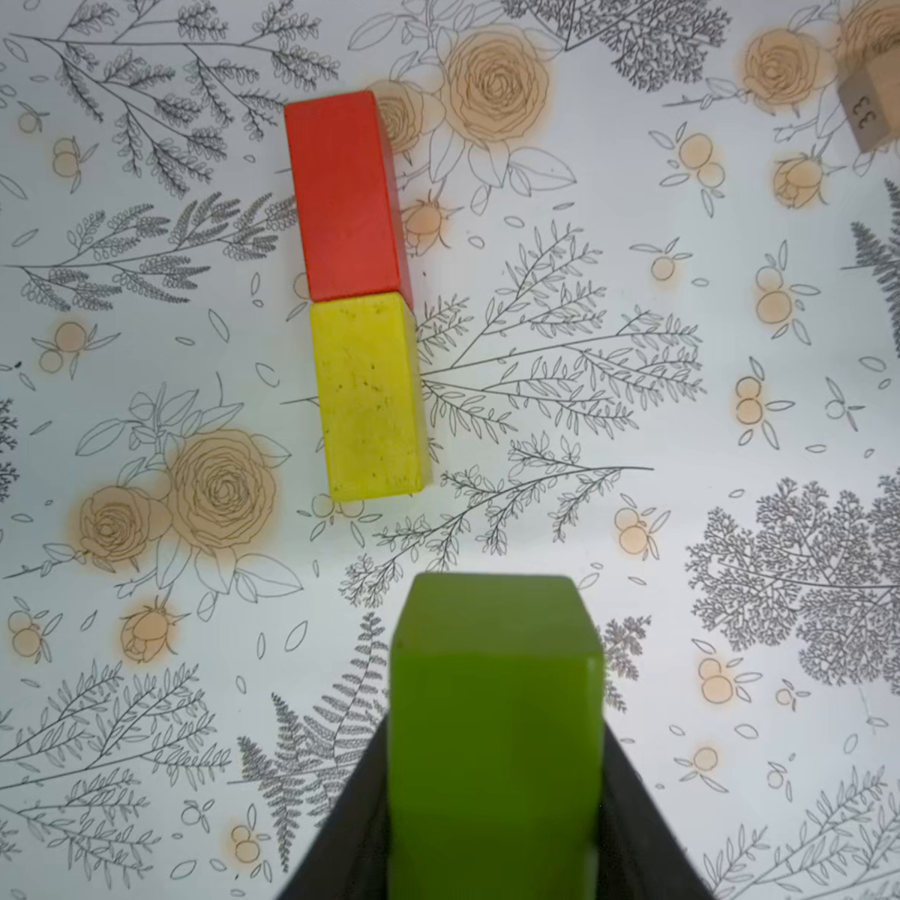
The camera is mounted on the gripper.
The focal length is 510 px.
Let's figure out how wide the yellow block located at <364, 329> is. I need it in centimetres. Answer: I'd say 3.2 cm.
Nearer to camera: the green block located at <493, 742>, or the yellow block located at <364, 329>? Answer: the green block
